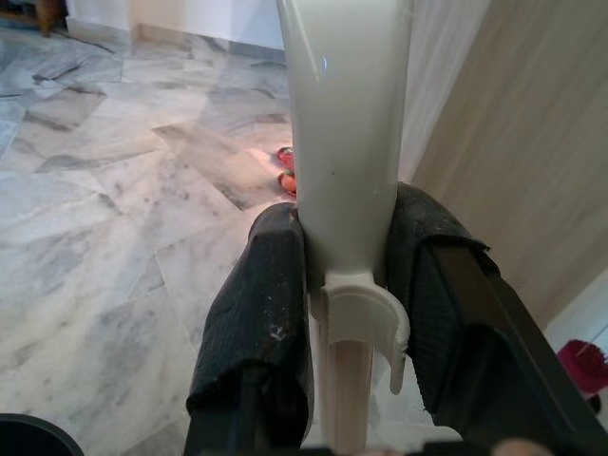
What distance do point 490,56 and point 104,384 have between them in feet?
3.019

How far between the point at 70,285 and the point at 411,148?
2.848 feet

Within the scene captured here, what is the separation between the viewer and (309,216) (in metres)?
0.076

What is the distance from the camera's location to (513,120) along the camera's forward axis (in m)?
0.590

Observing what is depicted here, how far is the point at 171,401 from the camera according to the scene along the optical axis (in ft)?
2.610

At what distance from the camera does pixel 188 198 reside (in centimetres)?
129.2

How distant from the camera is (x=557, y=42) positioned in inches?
20.38

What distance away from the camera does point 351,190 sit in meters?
0.071

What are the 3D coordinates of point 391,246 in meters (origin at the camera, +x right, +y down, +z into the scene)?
(0.017, 0.005, 0.077)

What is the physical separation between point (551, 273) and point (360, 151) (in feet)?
3.022

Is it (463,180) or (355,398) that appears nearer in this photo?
(355,398)

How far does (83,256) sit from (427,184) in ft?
2.951

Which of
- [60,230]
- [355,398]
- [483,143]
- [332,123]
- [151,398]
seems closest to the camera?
[332,123]

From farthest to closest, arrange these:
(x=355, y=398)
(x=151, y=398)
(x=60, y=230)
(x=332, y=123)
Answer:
(x=60, y=230) → (x=151, y=398) → (x=355, y=398) → (x=332, y=123)

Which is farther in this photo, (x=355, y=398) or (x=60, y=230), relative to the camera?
(x=60, y=230)

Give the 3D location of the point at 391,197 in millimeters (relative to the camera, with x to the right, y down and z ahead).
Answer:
(17, -5, 76)

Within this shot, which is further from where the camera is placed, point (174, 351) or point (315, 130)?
point (174, 351)

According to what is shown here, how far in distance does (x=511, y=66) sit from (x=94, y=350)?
0.954 metres

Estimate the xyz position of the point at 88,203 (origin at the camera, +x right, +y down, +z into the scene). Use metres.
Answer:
(-0.671, -0.058, 1.184)

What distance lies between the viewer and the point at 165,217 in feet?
3.952

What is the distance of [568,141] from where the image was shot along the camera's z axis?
1.994 feet

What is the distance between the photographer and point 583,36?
1.678 feet

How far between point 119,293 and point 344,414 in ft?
3.217
